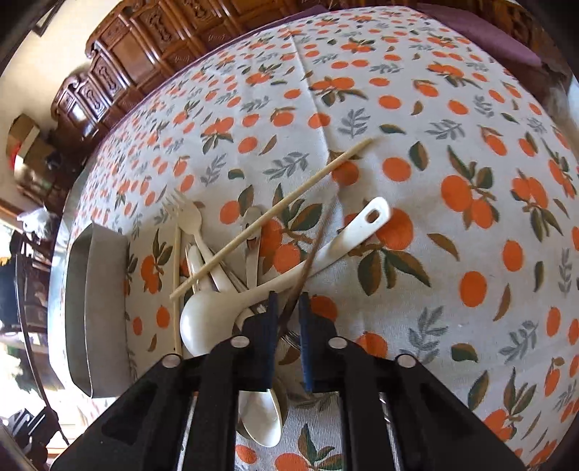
the spot at column 212, row 364 camera range (m): 0.065
the spot at column 241, row 253 camera range (m): 0.161
the spot at column 153, row 105 camera range (m): 0.392
the spot at column 237, row 233 camera range (m): 0.169
the spot at column 188, row 295 camera range (m): 0.169
